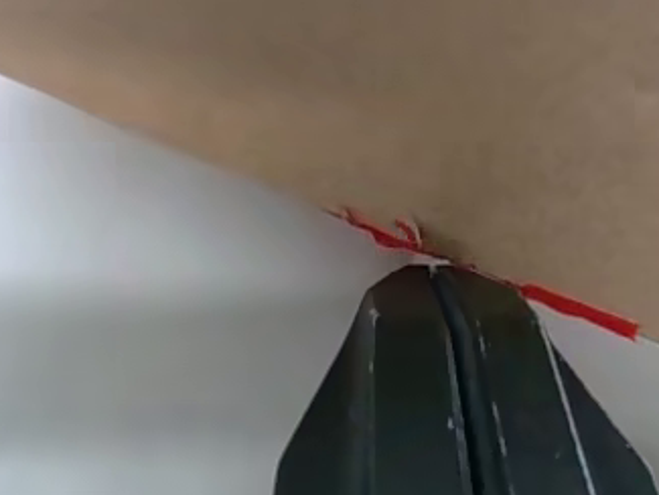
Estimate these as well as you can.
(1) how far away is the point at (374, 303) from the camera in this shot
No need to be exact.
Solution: around 7cm
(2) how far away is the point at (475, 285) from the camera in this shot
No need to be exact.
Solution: around 7cm
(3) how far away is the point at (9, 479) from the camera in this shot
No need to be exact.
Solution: around 9cm
